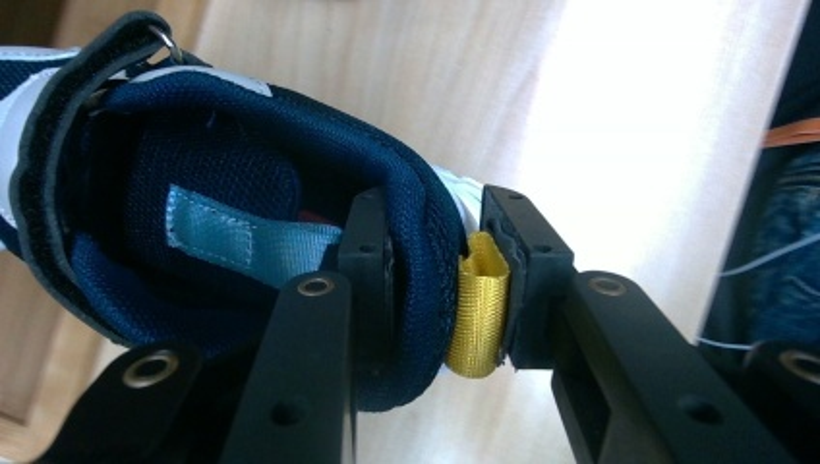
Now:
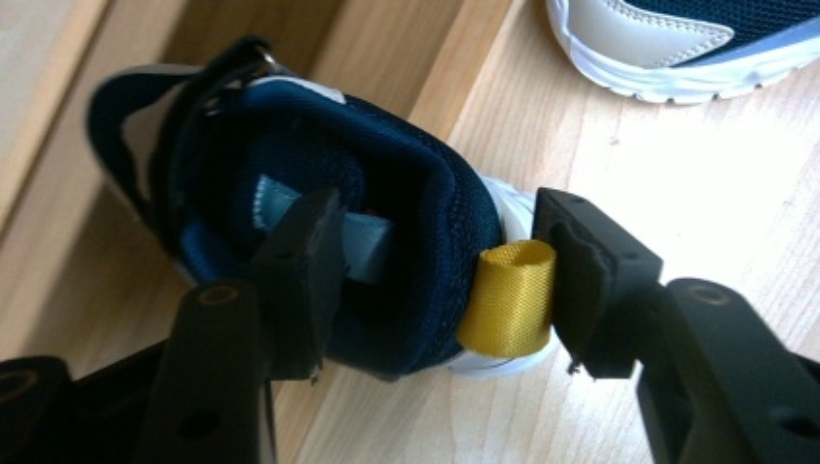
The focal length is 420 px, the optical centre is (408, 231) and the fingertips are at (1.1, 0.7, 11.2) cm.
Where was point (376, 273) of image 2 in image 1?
[44, 105]
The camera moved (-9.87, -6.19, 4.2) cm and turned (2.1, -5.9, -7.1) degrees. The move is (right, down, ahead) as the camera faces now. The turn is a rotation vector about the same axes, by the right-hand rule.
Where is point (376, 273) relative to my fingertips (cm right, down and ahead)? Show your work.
In image 1: (44, 105)
Lens distortion: small
With the camera's turn undone = (44, 105) rotated by (-2.1, 5.9, 7.1) degrees = (132, 93)
Parallax in x = 132 - 376 = -244 px
Pixels from centre = 132 - 408 = -276 px
Depth = (focal length × move right - pixels from centre × move ahead) / parallax = (420 × (-9.87) - (-276) × 4.2) / (-244) = (-4145.4 - (-1159.2)) / (-244) = -2986.2 / (-244) = 12.2 cm
Right of the camera = (x - centre x) × depth / focal length = (376 - 408) × 12.2 / 420 = -0.9 cm
Down from the camera = (y - centre y) × depth / focal length = (273 - 231) × 12.2 / 420 = 1.2 cm
From the fingertips = (right, down, depth) - fingertips = (-0.9, 1.2, 12.2) - (1.1, 0.7, 11.2) = (-2.0, 0.5, 1.0) cm
Would closing now pinch that exact spot? maybe
